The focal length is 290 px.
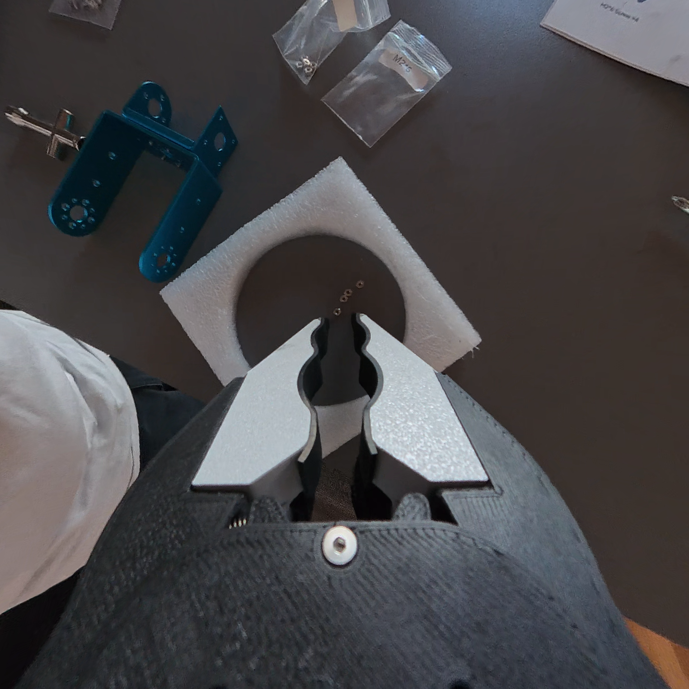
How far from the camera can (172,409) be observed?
0.356 metres

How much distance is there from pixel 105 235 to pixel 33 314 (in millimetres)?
61

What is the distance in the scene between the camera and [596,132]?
0.507 ft

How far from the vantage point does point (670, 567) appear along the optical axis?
14.2 cm

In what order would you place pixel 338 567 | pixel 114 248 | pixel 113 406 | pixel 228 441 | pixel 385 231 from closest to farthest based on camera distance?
pixel 338 567 → pixel 228 441 → pixel 385 231 → pixel 114 248 → pixel 113 406

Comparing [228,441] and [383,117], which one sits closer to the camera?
[228,441]

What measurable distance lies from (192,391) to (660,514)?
247mm

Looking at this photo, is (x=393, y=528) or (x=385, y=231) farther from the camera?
(x=385, y=231)

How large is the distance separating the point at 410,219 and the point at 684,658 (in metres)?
2.041

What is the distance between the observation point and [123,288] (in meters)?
0.163

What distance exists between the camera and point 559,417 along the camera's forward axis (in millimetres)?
148

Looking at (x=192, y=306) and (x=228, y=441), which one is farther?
(x=192, y=306)

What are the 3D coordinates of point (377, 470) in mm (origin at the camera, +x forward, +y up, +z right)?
(72, -31, 8)

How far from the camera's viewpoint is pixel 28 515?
20.8 centimetres

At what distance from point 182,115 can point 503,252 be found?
0.645ft

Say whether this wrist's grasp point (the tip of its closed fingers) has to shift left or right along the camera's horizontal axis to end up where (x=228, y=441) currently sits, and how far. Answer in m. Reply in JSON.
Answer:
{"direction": "left", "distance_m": 0.028}

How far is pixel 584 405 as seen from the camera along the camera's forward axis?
5.82 inches

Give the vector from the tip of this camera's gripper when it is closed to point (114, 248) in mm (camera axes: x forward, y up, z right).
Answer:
(11, 42, -129)

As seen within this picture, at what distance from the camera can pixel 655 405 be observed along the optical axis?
0.146 meters

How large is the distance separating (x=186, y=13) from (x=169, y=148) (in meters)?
0.100

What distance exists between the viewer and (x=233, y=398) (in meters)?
0.087

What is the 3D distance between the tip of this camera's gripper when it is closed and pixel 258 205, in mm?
80

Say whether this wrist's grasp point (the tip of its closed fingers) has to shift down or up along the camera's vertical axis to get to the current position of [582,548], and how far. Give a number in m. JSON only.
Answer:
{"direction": "down", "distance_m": 0.051}

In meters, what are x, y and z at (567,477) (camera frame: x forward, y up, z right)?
(0.146, -0.067, 0.113)

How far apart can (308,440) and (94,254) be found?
0.178 meters

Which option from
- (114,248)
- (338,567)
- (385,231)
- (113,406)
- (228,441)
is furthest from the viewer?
(113,406)

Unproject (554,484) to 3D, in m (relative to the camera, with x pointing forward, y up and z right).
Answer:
(0.147, -0.071, 0.107)
